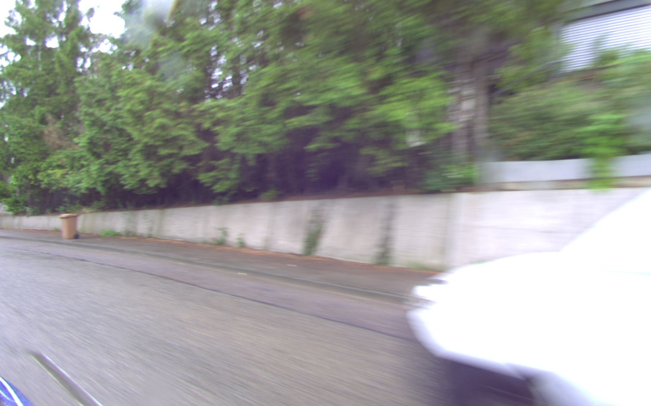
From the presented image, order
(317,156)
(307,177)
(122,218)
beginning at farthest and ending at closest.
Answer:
(122,218) → (307,177) → (317,156)

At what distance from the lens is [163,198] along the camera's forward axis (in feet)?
50.1

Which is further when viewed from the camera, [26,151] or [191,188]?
[26,151]

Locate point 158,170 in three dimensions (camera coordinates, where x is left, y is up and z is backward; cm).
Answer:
(480, 92, -1189)

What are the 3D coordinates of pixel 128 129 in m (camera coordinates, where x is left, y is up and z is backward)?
(6.10, 2.23, -12.86)

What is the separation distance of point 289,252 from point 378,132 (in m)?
4.66

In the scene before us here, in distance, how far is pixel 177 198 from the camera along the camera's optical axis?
1563 cm

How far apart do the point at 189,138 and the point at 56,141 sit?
977 centimetres

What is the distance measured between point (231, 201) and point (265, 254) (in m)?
2.92

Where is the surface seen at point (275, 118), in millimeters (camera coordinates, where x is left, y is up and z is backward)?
(1012, 1685, -8377)

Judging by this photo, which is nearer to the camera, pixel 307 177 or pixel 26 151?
pixel 307 177

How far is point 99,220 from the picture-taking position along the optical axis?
17500 mm

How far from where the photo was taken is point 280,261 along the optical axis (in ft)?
30.3

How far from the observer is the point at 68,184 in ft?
52.6

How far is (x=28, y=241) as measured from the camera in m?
16.4

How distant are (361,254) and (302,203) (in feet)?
7.43

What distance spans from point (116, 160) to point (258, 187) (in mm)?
6764

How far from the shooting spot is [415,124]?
655 centimetres

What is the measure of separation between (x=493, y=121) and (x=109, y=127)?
13.0 metres

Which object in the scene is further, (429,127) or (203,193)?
(203,193)

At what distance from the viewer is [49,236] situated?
17.8m

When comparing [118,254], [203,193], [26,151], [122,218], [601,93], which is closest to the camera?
[601,93]

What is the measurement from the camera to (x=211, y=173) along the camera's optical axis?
505 inches
